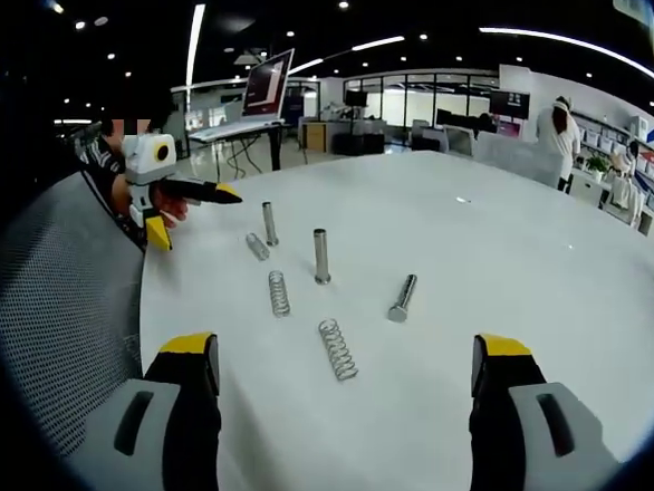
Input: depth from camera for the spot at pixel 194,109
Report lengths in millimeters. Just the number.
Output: 4404
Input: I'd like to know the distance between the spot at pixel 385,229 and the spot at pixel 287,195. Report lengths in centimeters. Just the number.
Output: 23.4
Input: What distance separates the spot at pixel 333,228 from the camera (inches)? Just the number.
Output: 13.6
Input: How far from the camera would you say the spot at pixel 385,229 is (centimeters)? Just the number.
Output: 33.9
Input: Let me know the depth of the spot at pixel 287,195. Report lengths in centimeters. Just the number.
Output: 48.0
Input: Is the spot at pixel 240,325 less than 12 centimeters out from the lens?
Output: no
